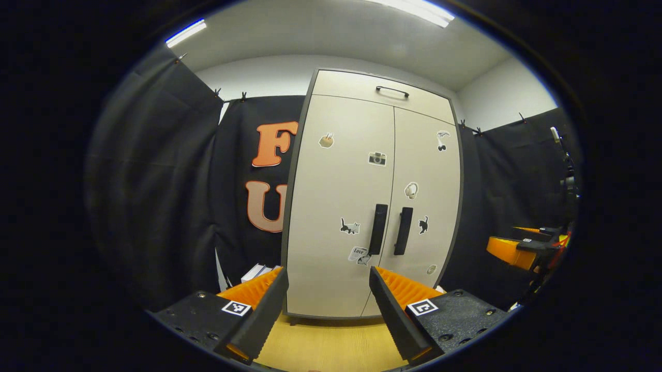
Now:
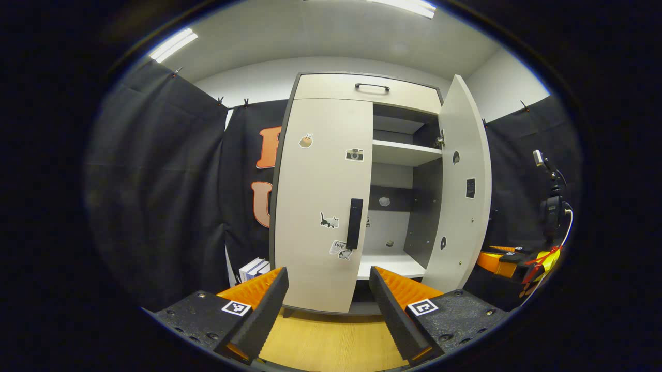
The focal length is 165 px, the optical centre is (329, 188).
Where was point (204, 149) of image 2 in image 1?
[197, 143]
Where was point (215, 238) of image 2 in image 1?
[205, 240]
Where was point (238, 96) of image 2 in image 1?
[236, 89]
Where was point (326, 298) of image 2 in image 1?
[339, 305]
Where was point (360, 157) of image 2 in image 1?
[382, 161]
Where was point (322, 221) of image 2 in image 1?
[343, 227]
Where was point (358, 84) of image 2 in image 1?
[379, 87]
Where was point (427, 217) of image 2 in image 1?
hidden
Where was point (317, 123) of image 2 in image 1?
[339, 123]
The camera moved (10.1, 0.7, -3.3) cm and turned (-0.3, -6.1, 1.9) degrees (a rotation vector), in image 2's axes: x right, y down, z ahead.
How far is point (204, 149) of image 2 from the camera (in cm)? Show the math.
In image 1: (197, 143)
Lens distortion: too large to triangulate
Depth ≈ 83.9 cm
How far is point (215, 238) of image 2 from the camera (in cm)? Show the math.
In image 1: (205, 240)
Lens distortion: too large to triangulate
Depth ≈ 91.1 cm
